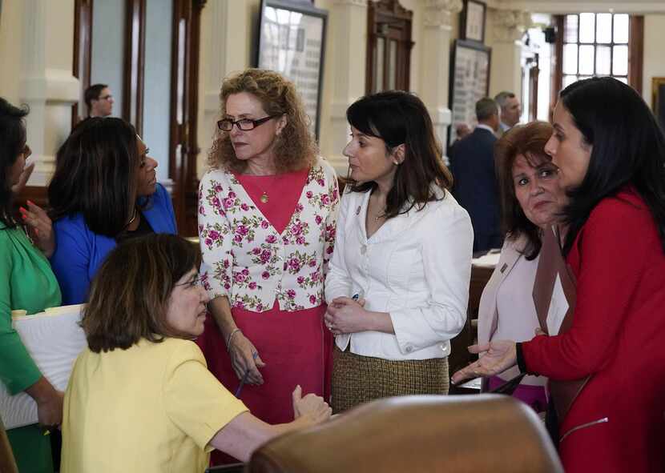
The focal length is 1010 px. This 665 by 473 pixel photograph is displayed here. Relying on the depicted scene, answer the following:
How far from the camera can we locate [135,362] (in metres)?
2.06

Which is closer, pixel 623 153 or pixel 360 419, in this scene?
pixel 360 419

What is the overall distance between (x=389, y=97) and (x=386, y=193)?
0.84 ft

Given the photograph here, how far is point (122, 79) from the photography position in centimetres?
659

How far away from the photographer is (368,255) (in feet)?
8.64

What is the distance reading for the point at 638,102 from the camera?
6.49 feet

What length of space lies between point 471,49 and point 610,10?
89.8 inches

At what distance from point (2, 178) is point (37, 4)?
10.7ft

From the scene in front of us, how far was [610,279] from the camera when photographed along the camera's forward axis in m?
1.90

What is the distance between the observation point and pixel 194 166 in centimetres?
733

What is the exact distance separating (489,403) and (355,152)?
1480 mm

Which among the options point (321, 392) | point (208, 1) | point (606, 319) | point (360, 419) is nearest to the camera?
point (360, 419)

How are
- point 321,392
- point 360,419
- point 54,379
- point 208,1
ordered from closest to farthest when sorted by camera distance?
point 360,419 → point 54,379 → point 321,392 → point 208,1

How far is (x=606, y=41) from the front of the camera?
16.5 m

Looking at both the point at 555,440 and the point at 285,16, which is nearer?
the point at 555,440

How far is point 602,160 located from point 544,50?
14.9 m

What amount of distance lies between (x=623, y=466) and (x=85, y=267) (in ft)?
5.36

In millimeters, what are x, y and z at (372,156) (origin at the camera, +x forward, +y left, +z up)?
(2629, -105, 208)

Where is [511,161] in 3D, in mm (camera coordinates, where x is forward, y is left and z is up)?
(2613, -462, 194)

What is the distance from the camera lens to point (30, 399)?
2523 mm

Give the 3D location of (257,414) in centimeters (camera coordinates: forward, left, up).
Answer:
(297, 22, -52)

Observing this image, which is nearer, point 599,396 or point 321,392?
point 599,396

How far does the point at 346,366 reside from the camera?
8.78 ft
